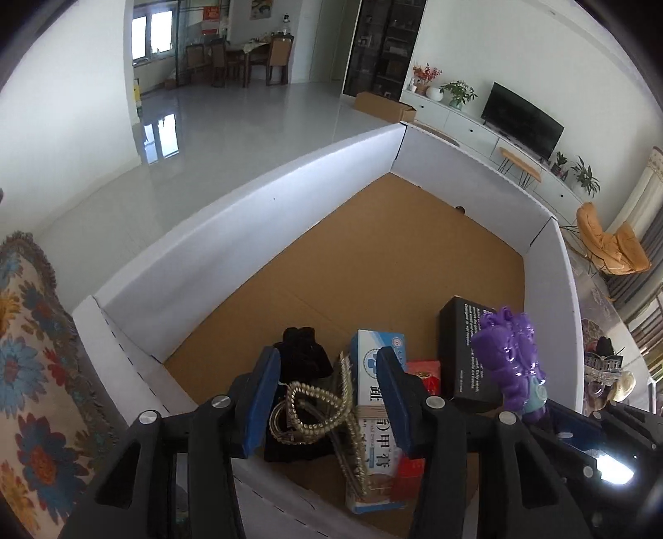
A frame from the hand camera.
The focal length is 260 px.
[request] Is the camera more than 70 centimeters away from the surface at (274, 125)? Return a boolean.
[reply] True
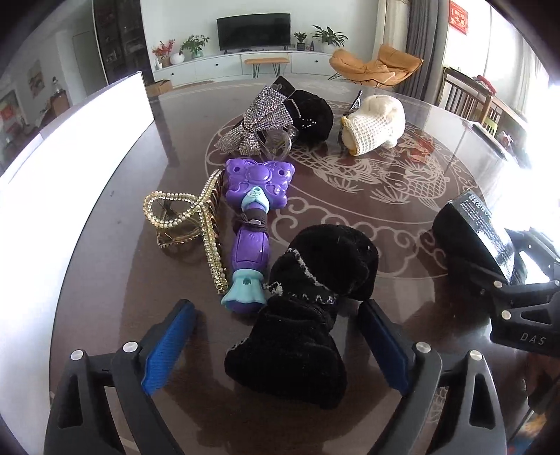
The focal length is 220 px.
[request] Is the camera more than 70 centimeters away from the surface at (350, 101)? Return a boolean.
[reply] False
